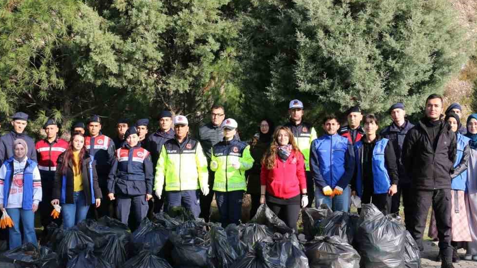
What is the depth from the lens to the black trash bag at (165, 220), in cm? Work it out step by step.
Edges: (154, 214), (178, 226)
True span across the view ≈ 32.5 cm
Span in the image = √((178 - 154)² + (226 - 214)²) = 27 px
Focal length ≈ 600 px
Depth = focal length · true span / span in the image = 600 · 32.5 / 27 = 722.2 cm
